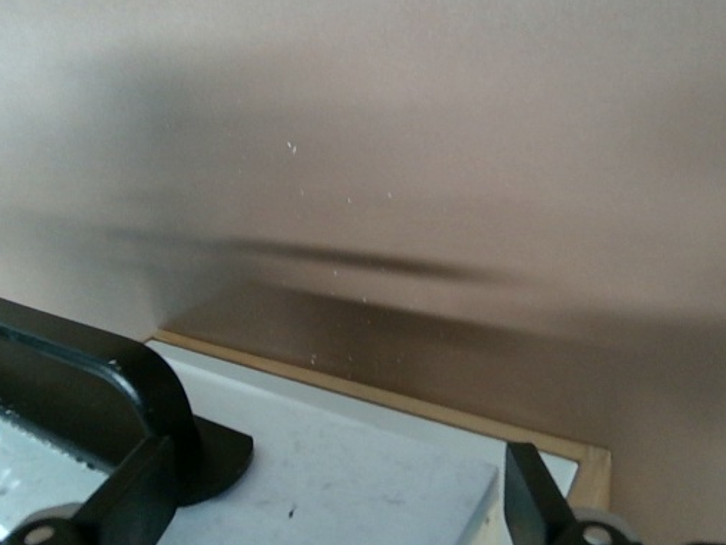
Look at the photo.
Question: Which one is deeper in the image, the spot at 180,181 or the spot at 634,131? Use a full sentence.
Answer: Given the spot at 634,131 and the spot at 180,181, the farther one from the lens is the spot at 180,181.

Question: Pick the nearer of the spot at 137,537 and the spot at 521,151. Use a full sentence.
Answer: For the spot at 137,537 versus the spot at 521,151, closer to the camera is the spot at 137,537.

Question: Distance of the spot at 89,407 from the lens? Give it in centimeters. No need to be exact. Use a full sentence.
Answer: The depth at the spot at 89,407 is 20 centimetres.

Question: please estimate depth for the spot at 478,168
Give it in centimeters. No need to be exact. Use a full sentence.
Answer: Seen from the camera, the spot at 478,168 lies at a depth of 23 centimetres.

Question: Quick check: how far is the spot at 478,168 from the spot at 137,537? Give it in centimeters. No need to be exact. Use a full sentence.
Answer: Between the spot at 478,168 and the spot at 137,537, the distance is 18 centimetres.

Question: Give me the range from the camera to the spot at 480,147. Give it in centimeters. No need to be exact. Use a full sentence.
Answer: From where the picture was taken, the spot at 480,147 is about 23 centimetres away.

Question: distance between the spot at 180,181 and the spot at 480,147? Give it in centimeters. No need to be exact. Use a full sentence.
Answer: The estimated distance from the spot at 480,147 to the spot at 180,181 is 20 centimetres.

